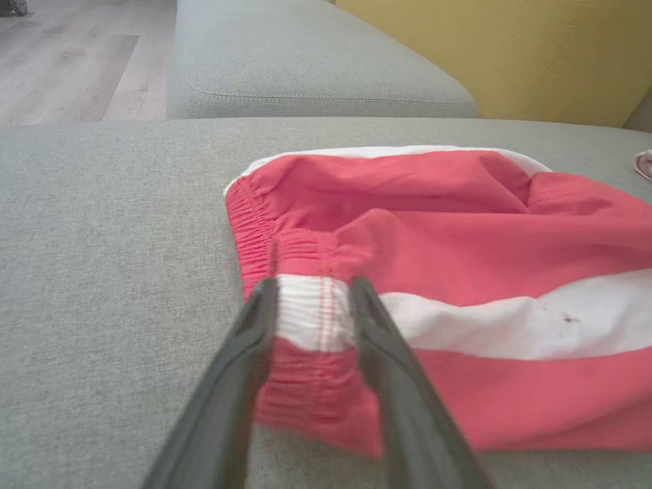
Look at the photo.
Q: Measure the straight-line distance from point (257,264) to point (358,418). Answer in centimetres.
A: 7.9 centimetres.
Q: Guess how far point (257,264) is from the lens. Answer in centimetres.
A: 15.1 centimetres.
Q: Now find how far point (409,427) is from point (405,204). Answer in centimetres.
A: 12.2 centimetres.
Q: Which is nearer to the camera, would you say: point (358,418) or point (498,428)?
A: Point (358,418).
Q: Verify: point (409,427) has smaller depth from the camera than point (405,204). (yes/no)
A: Yes.
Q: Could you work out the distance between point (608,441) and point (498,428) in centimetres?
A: 5.2 centimetres.
